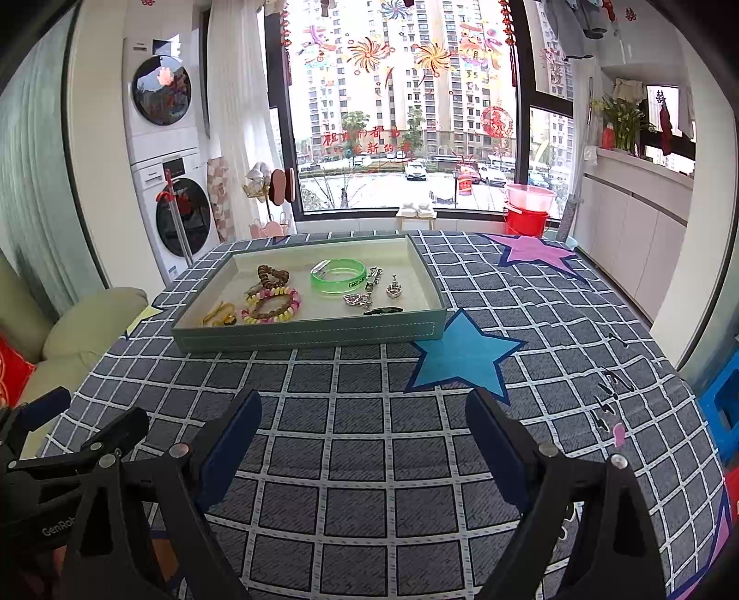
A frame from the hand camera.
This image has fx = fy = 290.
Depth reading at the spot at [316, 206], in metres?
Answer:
2.13
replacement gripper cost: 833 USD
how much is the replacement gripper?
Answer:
The replacement gripper costs 833 USD.
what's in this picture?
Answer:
Two black robot grippers face a checked, star-patterned surface holding a shallow tray of bracelets and small trinkets, with a big decorated window and stacked laundry machines behind.
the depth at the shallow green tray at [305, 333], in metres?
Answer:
0.26
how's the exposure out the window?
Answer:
It's very bright out there, with the ground and parts of the buildings looking washed out.
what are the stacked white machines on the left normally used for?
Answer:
They're normally used for washing and drying clothes.
